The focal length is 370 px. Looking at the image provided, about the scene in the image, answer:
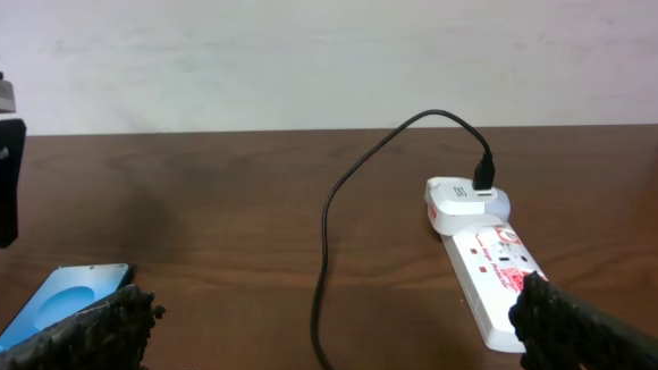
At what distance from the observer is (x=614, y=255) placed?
34.0 centimetres

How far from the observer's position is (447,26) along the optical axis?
1.732 ft

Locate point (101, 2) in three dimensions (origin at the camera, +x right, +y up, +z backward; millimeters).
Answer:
(-322, 258, -512)

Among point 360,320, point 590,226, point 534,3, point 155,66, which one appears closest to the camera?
point 360,320

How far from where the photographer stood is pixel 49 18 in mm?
522

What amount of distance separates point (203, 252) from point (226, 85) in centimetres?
30.7

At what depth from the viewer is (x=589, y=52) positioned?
0.545 m

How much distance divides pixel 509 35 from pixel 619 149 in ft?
0.732

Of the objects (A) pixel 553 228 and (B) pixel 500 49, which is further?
(B) pixel 500 49

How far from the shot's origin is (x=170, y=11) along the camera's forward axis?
1.701ft

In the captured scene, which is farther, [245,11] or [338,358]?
[245,11]

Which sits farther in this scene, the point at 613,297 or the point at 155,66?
the point at 155,66

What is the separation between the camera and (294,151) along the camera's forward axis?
1.814ft

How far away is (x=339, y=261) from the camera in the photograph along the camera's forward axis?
1.142 ft

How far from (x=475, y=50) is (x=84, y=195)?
58.0 centimetres

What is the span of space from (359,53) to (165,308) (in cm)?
42.5

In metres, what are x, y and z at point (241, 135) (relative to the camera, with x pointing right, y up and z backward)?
(-0.147, 0.082, -0.612)

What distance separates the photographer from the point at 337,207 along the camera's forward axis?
1.391ft

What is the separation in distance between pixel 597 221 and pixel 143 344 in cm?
43.8

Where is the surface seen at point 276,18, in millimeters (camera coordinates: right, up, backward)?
(-75, 238, -524)

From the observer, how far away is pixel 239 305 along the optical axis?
12.08 inches

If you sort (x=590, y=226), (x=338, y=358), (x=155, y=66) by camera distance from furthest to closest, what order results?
1. (x=155, y=66)
2. (x=590, y=226)
3. (x=338, y=358)

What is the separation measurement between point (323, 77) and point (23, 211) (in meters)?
0.436
